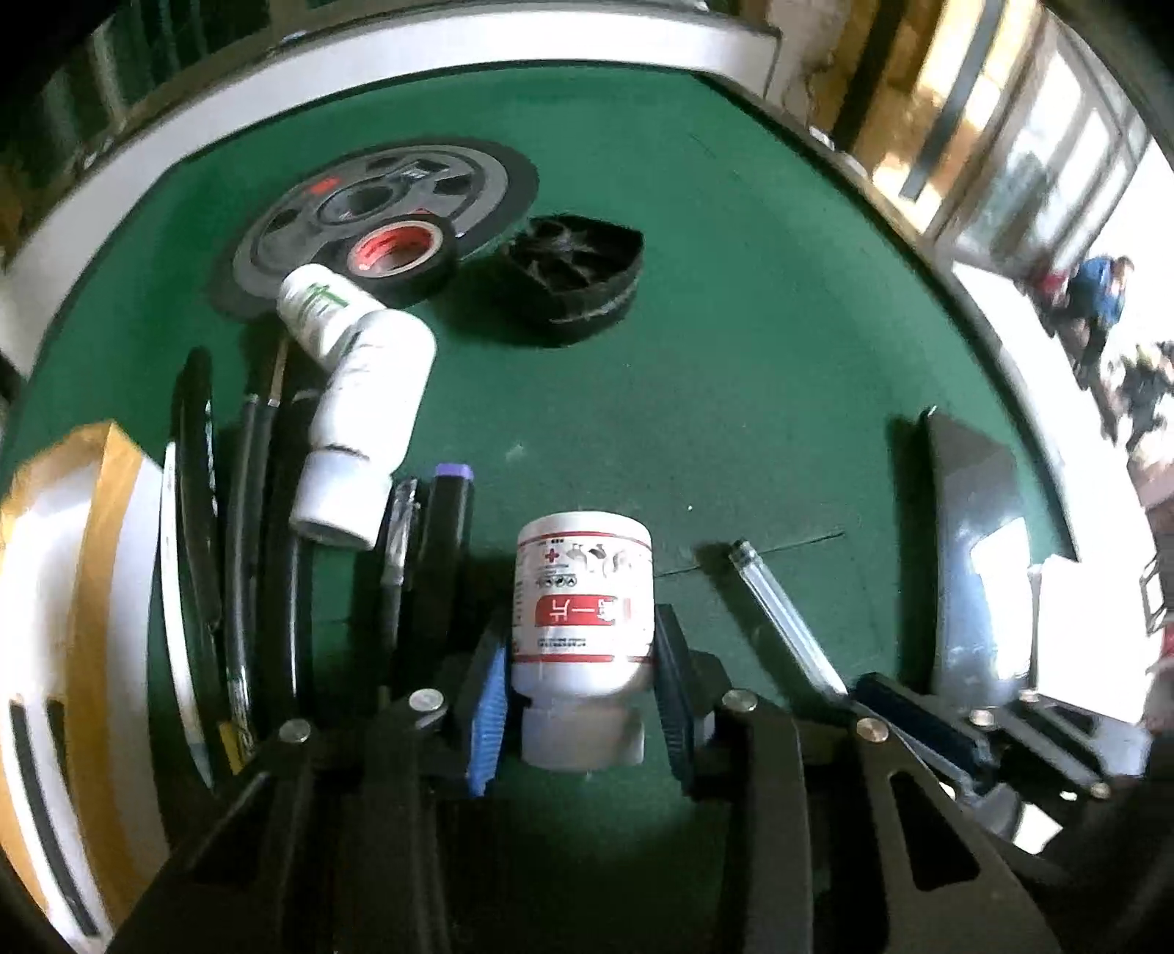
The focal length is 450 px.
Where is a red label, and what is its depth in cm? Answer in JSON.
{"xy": [577, 607], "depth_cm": 9.9}
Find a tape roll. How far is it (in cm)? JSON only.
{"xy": [405, 260], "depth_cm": 18.5}
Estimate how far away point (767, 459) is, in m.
0.163
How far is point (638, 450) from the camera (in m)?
0.160
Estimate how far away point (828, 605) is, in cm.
14.1
